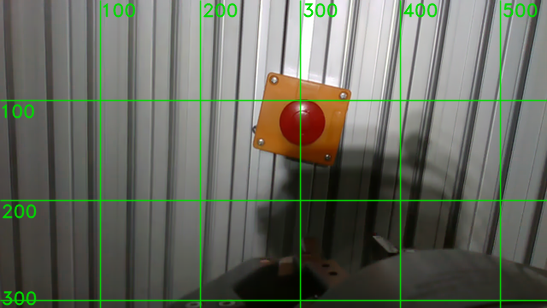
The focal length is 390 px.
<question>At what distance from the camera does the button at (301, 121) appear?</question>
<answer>approx. 33.4 centimeters</answer>
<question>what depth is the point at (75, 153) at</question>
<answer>approx. 43.1 centimeters</answer>
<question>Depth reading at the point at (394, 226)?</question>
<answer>approx. 43.2 centimeters</answer>
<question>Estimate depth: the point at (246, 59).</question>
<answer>approx. 40.6 centimeters</answer>
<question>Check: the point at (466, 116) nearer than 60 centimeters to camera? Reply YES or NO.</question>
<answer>YES</answer>
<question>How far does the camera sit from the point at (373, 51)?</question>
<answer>approx. 39.9 centimeters</answer>
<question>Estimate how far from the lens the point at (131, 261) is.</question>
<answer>approx. 45.1 centimeters</answer>
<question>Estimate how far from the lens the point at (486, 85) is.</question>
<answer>approx. 40.0 centimeters</answer>
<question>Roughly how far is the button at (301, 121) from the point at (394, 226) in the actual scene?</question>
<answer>approx. 18.2 centimeters</answer>
